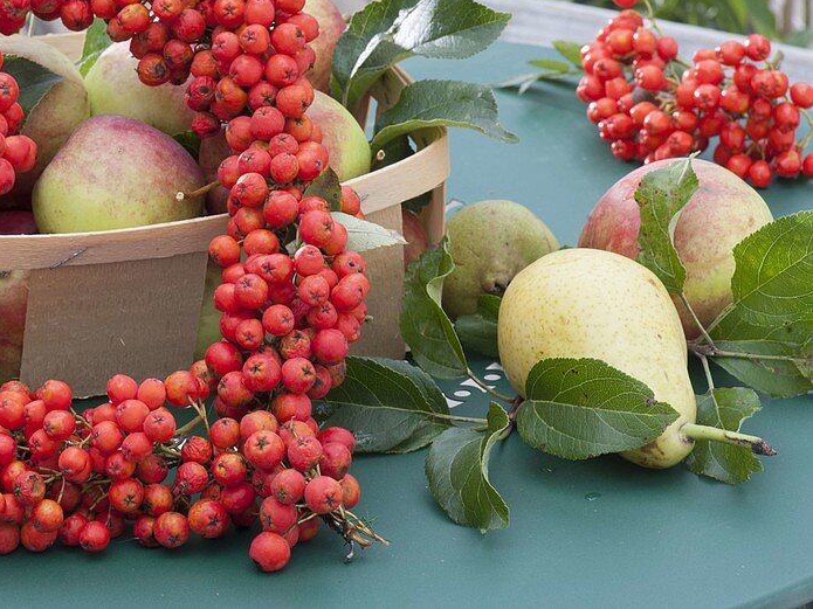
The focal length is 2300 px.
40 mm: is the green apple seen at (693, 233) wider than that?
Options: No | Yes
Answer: Yes
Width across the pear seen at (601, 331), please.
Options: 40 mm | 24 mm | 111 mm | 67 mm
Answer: 67 mm
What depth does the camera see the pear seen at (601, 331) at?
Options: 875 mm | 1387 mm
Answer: 875 mm
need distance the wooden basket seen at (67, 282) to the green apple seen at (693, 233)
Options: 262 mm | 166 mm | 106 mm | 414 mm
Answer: 262 mm
